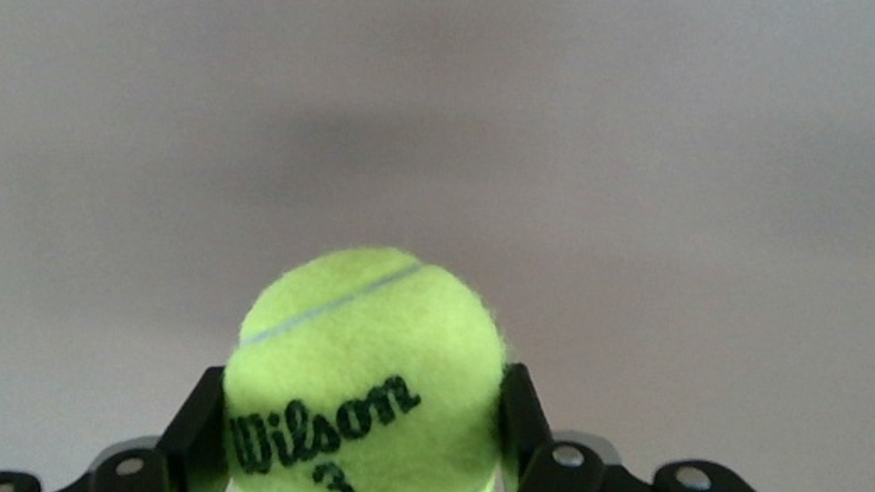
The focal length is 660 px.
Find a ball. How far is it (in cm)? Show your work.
Position in the image: (365, 366)
Opposite edges: (227, 402), (497, 402)
Span in pixels = 497 - 227 = 270 px
Real span ≈ 5.6 cm
Distance = focal length * real span / span in pixels = 660 * 5.6 / 270 = 13.7 cm
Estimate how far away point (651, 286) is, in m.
0.369
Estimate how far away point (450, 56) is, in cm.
34.1
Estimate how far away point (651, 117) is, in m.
0.332
